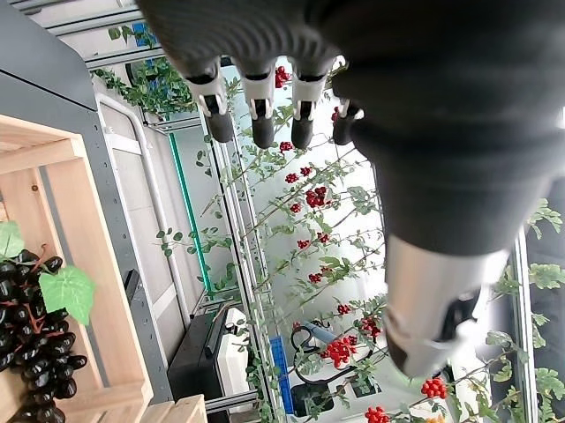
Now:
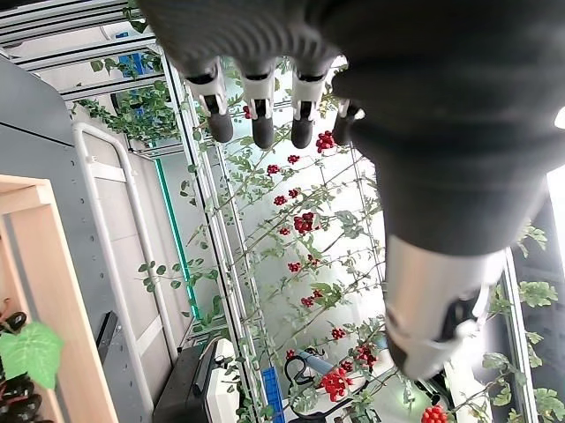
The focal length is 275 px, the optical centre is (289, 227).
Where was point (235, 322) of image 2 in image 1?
[246, 287]
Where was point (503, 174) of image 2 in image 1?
on the gripper
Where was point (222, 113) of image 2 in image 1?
on the gripper
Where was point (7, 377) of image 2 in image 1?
[48, 310]
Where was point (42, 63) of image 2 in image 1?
[64, 29]
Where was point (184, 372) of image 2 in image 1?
[197, 336]
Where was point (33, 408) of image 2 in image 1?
[68, 343]
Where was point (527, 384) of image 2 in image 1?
[529, 363]
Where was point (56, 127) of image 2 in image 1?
[80, 92]
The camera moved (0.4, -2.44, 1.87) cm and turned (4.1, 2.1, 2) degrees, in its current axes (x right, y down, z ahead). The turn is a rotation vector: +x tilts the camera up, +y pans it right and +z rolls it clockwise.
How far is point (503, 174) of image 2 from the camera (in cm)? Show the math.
Match in image 1: it moves with the camera, so can't triangulate
Depth by eye ~ 5.3 cm
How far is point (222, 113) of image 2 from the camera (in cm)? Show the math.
Match in image 1: it moves with the camera, so can't triangulate
Depth by eye ~ 14.3 cm
